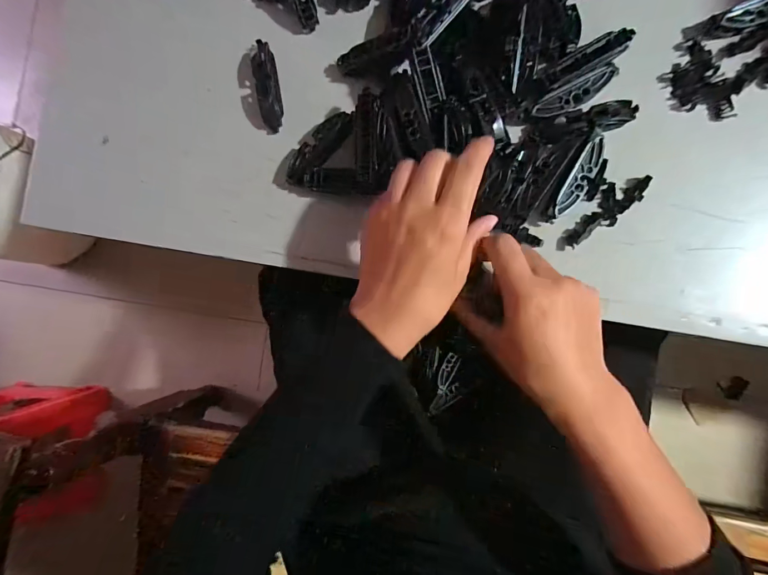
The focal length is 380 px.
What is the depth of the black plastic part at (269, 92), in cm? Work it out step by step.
Edges: (258, 39), (275, 133)
Actual size ≈ 8.4 cm
Size in pixels = √((275 - 258)² + (133 - 39)²) = 96 px
Distance from the camera = focal length × actual size / size in pixels = 380 × 8.4 / 96 = 33.2 cm
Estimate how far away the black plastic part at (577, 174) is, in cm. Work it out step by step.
Edges: (601, 136), (556, 219)
Actual size ≈ 7.6 cm
Size in pixels = √((601 - 556)² + (219 - 136)²) = 94 px
Distance from the camera = focal length × actual size / size in pixels = 380 × 7.6 / 94 = 30.7 cm
